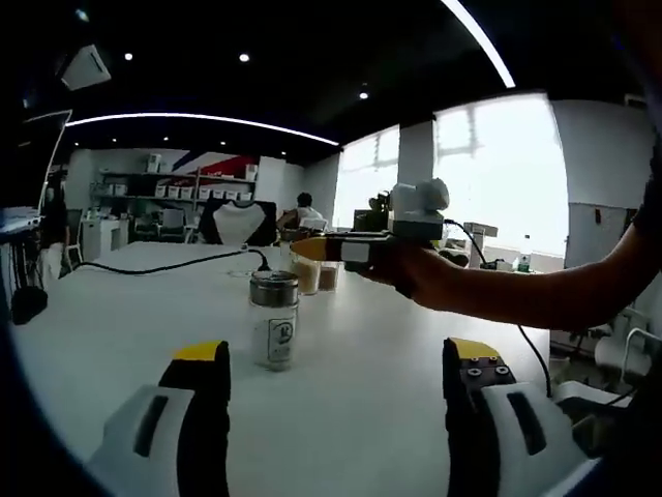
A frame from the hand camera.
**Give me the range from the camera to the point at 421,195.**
~22.2 cm

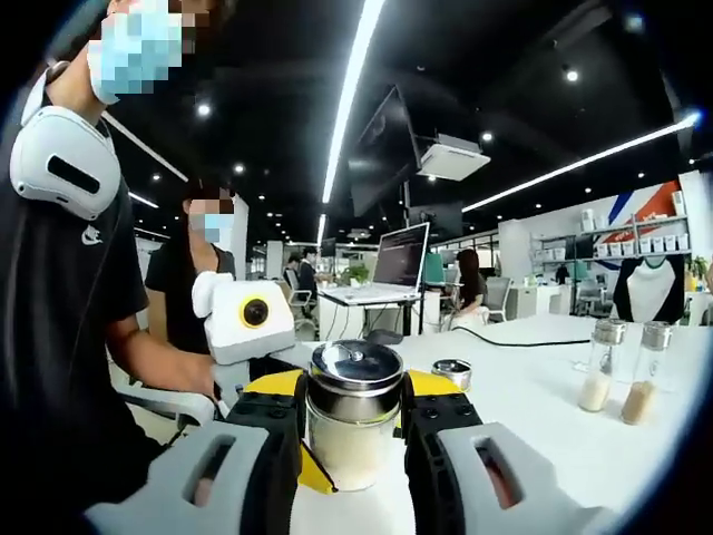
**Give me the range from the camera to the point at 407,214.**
~93.3 cm

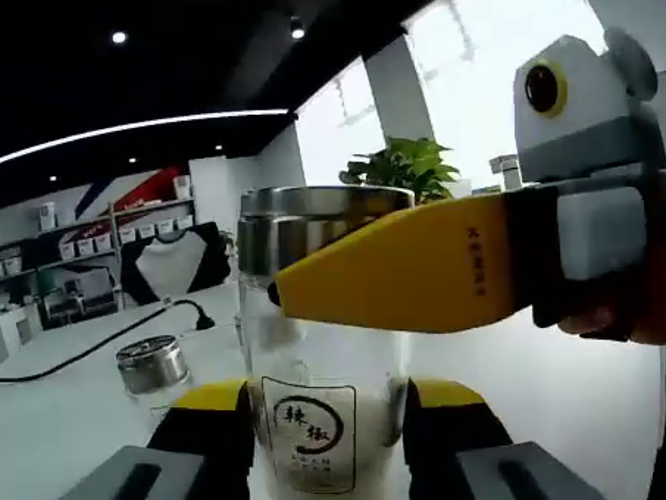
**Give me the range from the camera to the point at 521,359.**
~20.4 cm

